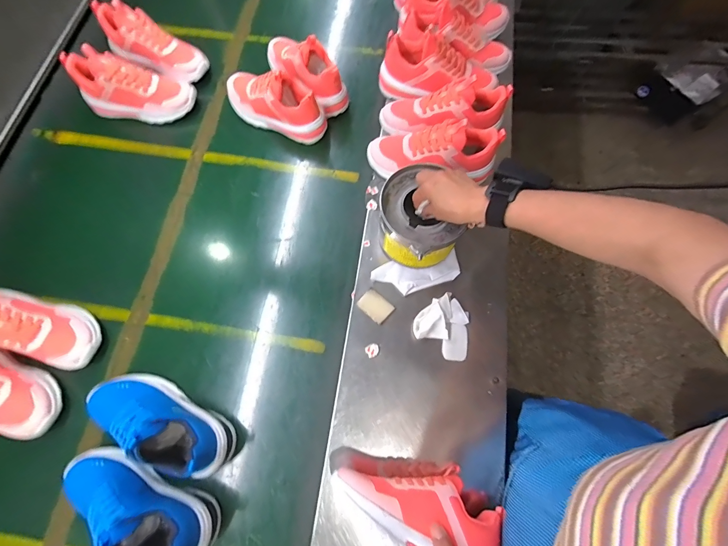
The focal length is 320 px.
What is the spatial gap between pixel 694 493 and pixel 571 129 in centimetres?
166.1

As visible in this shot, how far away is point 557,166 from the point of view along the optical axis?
4.837ft

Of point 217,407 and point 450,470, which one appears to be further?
point 217,407

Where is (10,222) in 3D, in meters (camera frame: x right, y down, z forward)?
(-0.734, -0.105, 0.664)

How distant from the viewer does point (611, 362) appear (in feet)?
3.85

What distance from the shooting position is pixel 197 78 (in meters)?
0.69

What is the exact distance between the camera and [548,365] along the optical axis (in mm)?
1177

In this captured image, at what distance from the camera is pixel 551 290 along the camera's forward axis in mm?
1234

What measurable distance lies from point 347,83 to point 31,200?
72.5 cm

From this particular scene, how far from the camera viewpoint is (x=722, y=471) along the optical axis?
0.18 meters

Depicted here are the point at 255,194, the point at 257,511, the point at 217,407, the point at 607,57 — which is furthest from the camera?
the point at 607,57

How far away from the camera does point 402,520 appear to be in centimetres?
39.2

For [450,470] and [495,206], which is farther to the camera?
[450,470]

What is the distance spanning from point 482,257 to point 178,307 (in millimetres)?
553

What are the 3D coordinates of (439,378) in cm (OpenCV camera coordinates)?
(12.4, 17.2, 52.5)

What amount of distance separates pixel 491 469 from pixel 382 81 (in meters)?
0.75

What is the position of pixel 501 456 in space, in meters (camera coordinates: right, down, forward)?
(0.213, 0.282, 0.493)

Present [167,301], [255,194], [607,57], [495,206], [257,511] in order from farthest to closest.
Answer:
[607,57] → [255,194] → [167,301] → [257,511] → [495,206]

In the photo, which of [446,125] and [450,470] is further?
[446,125]

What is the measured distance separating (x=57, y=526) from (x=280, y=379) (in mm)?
384

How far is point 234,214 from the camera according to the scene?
645 millimetres

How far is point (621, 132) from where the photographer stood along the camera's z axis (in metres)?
1.48

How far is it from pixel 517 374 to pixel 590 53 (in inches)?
49.83
